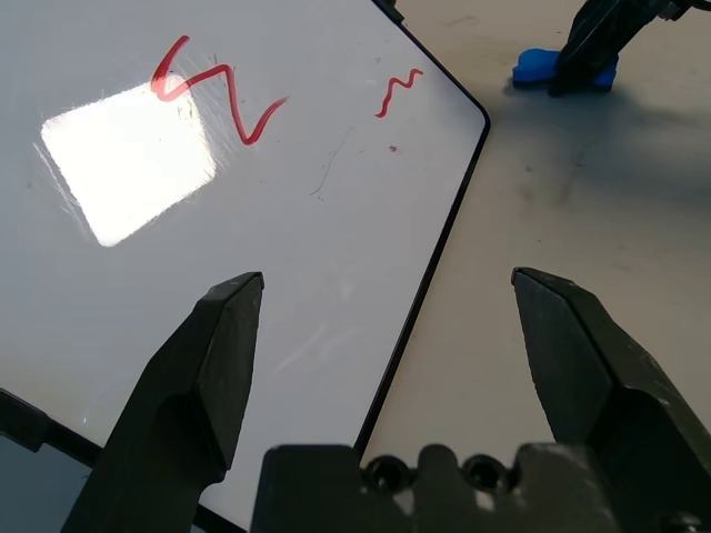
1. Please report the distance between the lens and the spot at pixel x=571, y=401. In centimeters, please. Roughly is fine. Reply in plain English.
The camera sees the spot at pixel x=571, y=401 at a depth of 9 cm.
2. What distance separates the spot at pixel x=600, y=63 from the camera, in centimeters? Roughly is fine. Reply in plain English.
Looking through the camera, the spot at pixel x=600, y=63 is about 31 cm away.
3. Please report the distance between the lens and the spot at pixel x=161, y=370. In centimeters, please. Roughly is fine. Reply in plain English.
The estimated depth of the spot at pixel x=161, y=370 from the camera is 8 cm.
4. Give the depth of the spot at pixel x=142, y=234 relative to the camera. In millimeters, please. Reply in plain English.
The spot at pixel x=142, y=234 appears at a camera distance of 157 mm.
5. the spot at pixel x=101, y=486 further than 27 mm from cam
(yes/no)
Yes
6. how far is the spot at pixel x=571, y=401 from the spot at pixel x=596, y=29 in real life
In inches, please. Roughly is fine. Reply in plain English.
The distance separating the spot at pixel x=596, y=29 and the spot at pixel x=571, y=401 is roughly 12 in.
